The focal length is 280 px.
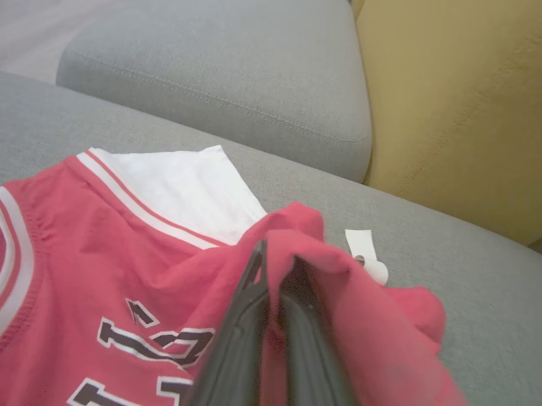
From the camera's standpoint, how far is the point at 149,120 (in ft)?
1.04

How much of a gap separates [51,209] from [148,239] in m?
0.07

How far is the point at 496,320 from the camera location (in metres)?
0.24

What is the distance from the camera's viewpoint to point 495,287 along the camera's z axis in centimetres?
27.4

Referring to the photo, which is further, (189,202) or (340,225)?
(340,225)

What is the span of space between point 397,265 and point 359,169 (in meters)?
0.29

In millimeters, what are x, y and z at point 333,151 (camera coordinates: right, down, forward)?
(105, -85, 477)

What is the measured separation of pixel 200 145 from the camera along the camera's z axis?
304mm

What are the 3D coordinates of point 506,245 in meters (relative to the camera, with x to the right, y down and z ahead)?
(0.310, 0.055, 0.355)

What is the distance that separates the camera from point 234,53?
0.50 metres

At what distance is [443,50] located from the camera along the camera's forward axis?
42.1 cm

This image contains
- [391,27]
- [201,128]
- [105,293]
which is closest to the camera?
[105,293]

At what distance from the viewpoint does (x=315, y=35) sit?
691mm

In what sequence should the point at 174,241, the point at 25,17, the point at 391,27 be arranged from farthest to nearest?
the point at 25,17, the point at 391,27, the point at 174,241

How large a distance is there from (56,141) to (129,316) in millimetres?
191

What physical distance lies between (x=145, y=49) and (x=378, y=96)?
45.5 centimetres

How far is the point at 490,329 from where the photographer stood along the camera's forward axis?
0.23 meters

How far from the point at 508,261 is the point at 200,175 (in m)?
0.37

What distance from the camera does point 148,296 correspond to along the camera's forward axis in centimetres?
15.6

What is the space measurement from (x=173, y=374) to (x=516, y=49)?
44.7 centimetres

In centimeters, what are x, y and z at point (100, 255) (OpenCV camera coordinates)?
(-10.5, 3.2, 16.8)

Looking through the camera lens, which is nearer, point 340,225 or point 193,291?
point 193,291

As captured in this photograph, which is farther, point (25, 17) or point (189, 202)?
point (25, 17)
